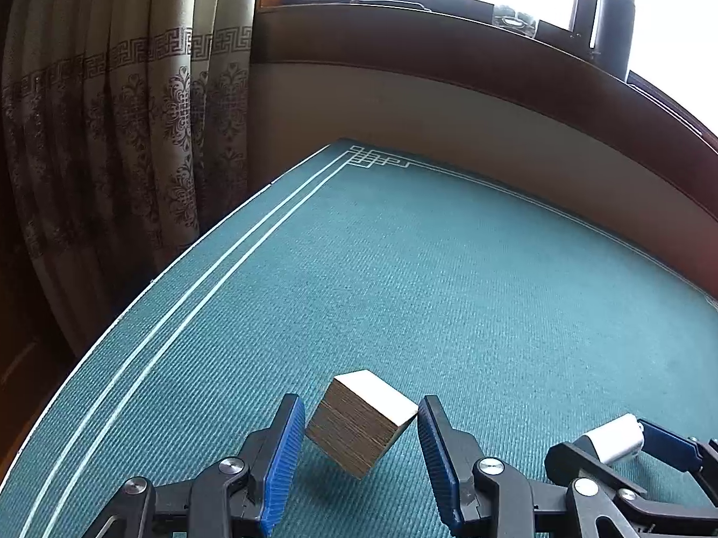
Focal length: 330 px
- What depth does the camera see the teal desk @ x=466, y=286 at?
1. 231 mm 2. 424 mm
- 1
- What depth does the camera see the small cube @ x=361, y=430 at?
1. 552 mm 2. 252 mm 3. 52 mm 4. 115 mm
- 4
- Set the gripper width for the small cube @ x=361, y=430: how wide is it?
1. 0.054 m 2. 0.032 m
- 2
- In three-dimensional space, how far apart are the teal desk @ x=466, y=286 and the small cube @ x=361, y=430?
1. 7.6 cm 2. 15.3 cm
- 2
